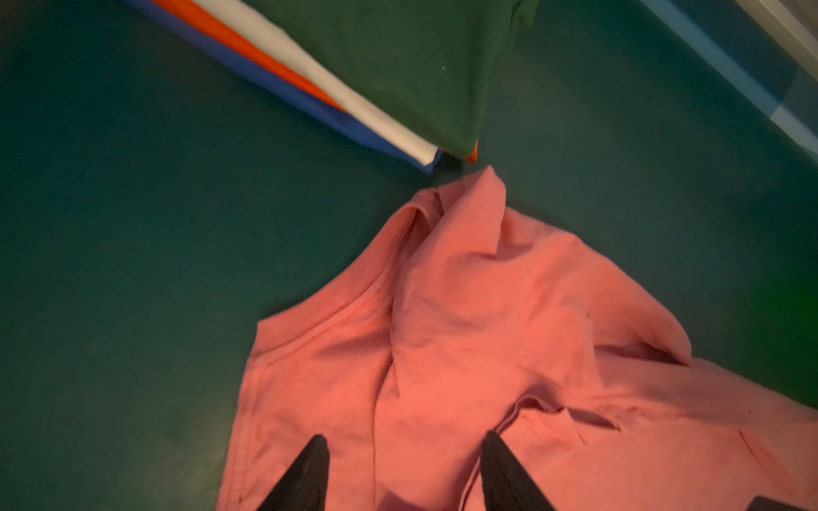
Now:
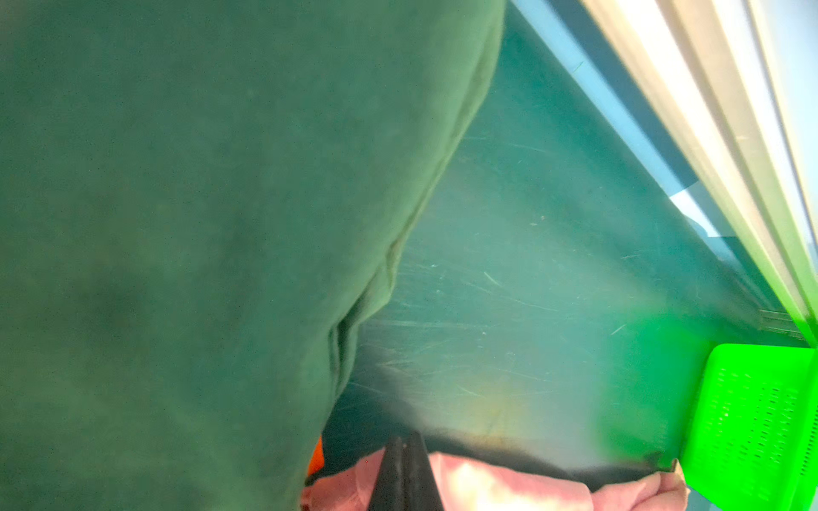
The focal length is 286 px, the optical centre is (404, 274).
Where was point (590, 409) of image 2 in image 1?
[691, 266]
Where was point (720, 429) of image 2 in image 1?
out of view
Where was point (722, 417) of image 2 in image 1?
out of view
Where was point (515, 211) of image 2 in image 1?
[603, 70]
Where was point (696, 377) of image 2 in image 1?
out of view
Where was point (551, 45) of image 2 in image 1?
out of view
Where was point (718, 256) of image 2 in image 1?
out of view
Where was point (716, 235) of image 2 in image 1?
out of view
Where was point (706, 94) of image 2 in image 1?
out of view
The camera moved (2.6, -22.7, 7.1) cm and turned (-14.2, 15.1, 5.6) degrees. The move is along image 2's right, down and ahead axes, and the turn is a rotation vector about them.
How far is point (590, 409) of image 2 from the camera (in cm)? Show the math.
In image 1: (691, 266)
Lens distortion: small, but non-square pixels can throw off triangulation
Depth by eye ≈ 26.7 cm
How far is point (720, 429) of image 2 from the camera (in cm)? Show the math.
In image 1: out of view, so can't triangulate
Depth by eye ≈ 37.1 cm
